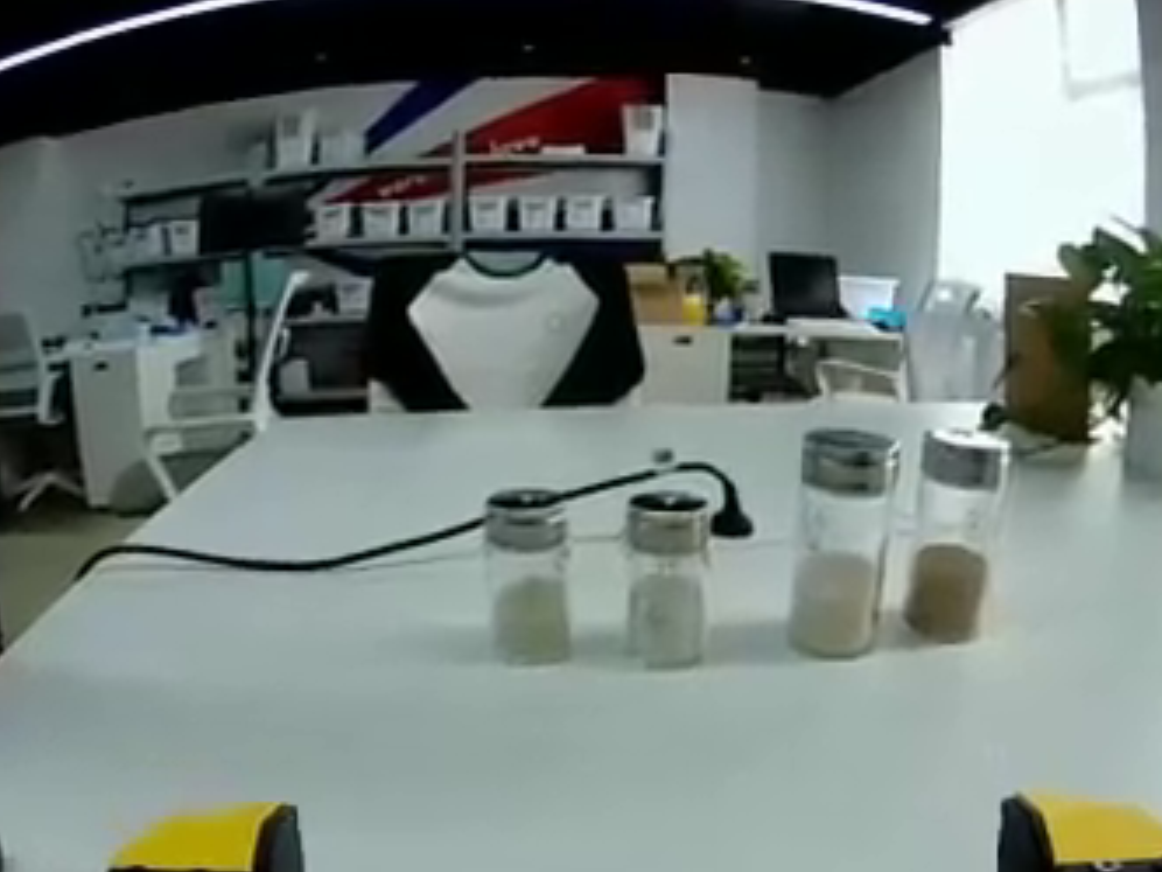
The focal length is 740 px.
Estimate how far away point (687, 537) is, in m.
0.383
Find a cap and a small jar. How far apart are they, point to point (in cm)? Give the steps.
Cap: at (848, 460), depth: about 38.5 cm
Small jar: at (530, 527), depth: about 38.1 cm
Gap across the image: about 17.2 cm
Depth gap = 38.5 - 38.1 = 0.4 cm
Distance = sqrt(gap across the image^2 + depth gap^2) = sqrt(17.2^2 + 0.4^2) = 17.2 cm
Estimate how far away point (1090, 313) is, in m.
0.881
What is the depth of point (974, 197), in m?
3.670
